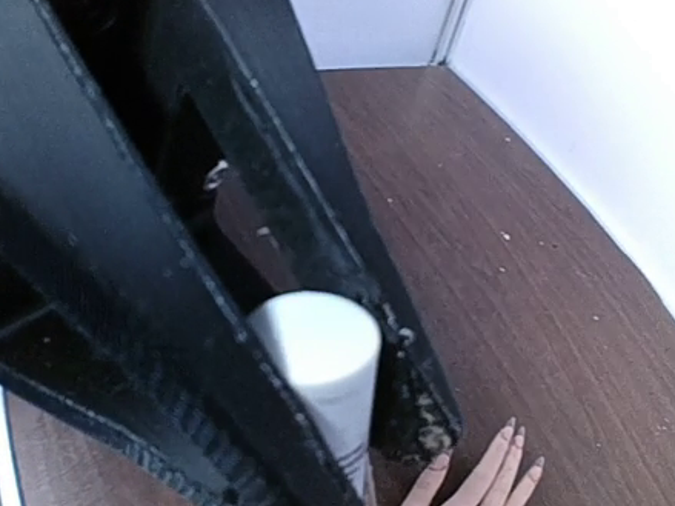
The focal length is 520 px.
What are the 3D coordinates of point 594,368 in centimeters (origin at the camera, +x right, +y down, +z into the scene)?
(26.4, 11.5, 48.2)

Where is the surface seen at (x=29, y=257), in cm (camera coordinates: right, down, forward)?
(-2.8, 0.0, 4.1)

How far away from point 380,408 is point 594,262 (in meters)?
0.615

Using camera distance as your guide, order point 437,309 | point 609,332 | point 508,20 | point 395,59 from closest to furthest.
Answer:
point 437,309, point 609,332, point 508,20, point 395,59

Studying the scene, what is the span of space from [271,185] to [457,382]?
41.2cm

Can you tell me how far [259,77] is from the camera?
59mm

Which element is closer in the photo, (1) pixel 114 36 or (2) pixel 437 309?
(1) pixel 114 36

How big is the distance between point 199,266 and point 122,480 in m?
0.341

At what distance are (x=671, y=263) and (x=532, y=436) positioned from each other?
1.147 feet

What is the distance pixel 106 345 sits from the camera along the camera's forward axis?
1.84 inches

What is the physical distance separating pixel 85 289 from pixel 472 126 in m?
0.743

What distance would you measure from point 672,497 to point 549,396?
6.82 inches

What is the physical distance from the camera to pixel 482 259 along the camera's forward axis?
0.547 meters

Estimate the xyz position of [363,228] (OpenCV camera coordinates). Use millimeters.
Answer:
(3, -3, 62)

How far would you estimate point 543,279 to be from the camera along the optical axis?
55.2cm

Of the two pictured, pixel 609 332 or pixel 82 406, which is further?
pixel 609 332

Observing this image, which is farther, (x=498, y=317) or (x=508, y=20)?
(x=508, y=20)

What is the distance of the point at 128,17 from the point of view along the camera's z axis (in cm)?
6.3

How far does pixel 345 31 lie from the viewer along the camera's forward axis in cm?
77.8

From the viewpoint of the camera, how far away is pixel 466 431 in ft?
1.337

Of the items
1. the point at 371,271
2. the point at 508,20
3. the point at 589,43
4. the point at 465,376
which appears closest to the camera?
the point at 371,271

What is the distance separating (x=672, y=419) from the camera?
0.462 metres

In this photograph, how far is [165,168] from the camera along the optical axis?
75mm
